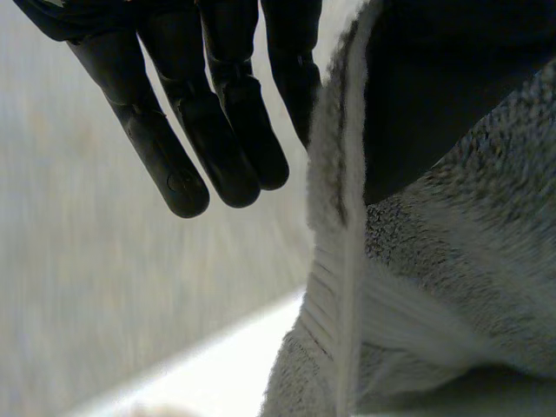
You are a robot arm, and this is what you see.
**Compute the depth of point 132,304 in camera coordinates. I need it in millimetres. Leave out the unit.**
562

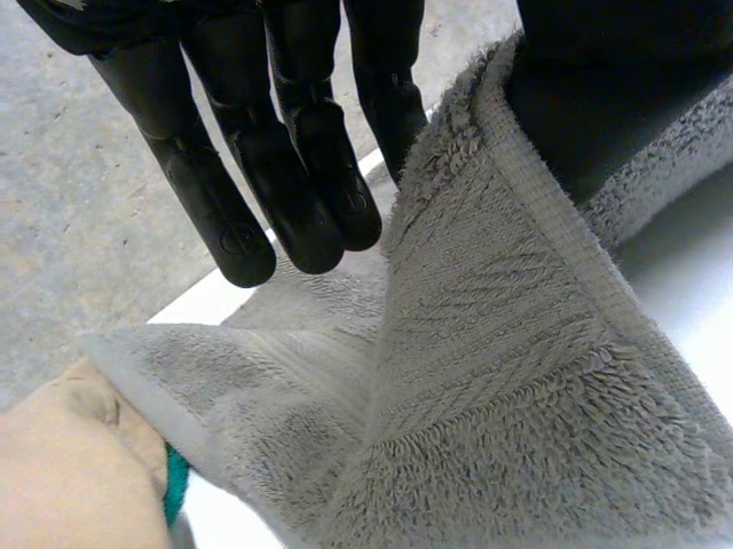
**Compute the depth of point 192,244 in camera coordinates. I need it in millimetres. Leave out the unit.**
619

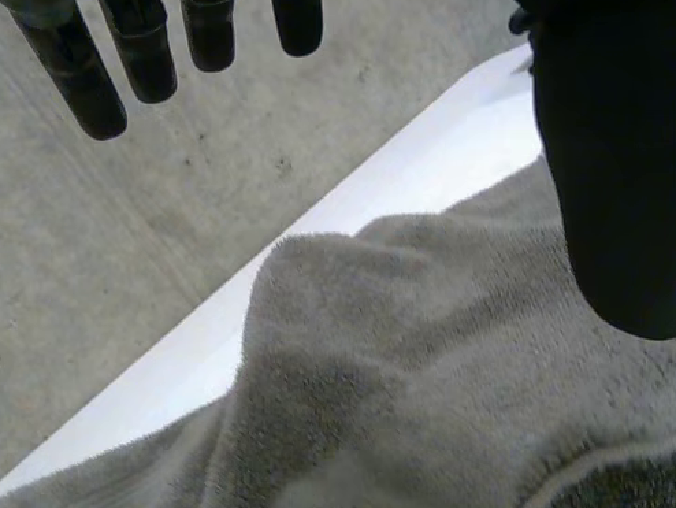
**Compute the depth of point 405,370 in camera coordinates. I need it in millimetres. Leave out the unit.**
276

